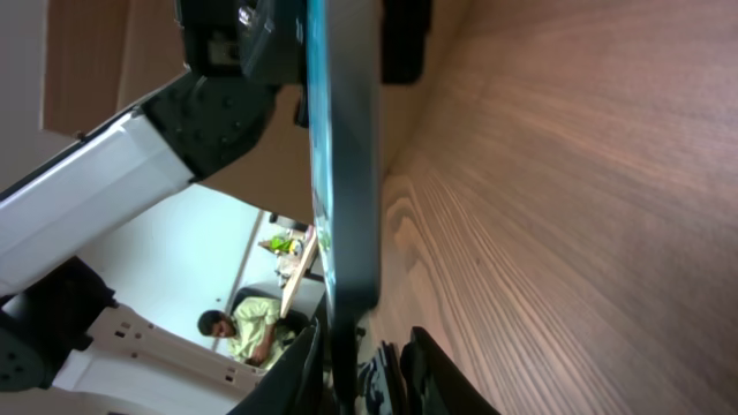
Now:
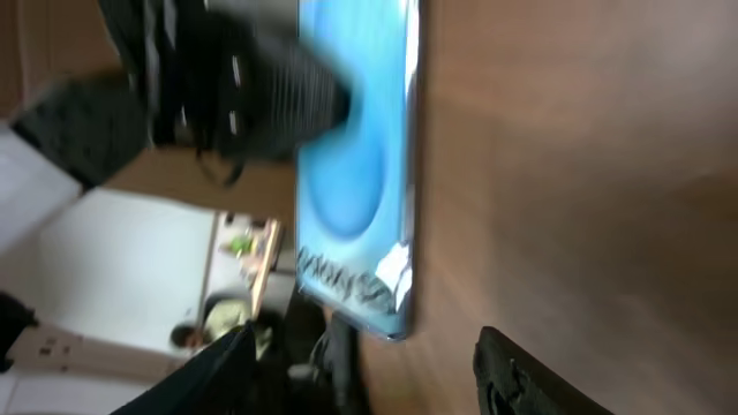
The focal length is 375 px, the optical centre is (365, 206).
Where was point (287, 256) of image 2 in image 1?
[320, 262]
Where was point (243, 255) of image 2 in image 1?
[281, 254]
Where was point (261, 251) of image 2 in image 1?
[299, 254]
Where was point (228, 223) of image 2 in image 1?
[272, 222]
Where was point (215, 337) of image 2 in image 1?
[240, 329]
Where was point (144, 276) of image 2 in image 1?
[184, 259]
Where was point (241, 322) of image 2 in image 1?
[268, 318]
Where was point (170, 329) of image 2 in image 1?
[198, 315]
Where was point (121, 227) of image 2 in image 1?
[171, 209]
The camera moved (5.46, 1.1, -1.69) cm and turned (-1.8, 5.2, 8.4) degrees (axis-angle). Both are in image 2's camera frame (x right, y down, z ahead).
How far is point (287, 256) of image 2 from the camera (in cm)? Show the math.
Match in image 1: (320, 262)
Lens distortion: small
Corrected for the turn = (320, 262) rotated by (1.8, -5.2, -8.4) degrees = (293, 259)
Parallax in x = 293 - 287 = 6 px, too small to triangulate
Depth by eye: about 220.0 cm
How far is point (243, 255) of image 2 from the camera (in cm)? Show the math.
Match in image 1: (281, 254)
Lens distortion: small
Corrected for the turn = (281, 254) rotated by (1.8, -5.2, -8.4) degrees = (252, 258)
Parallax in x = 252 - 243 = 9 px, too small to triangulate
Depth by eye: about 206.6 cm
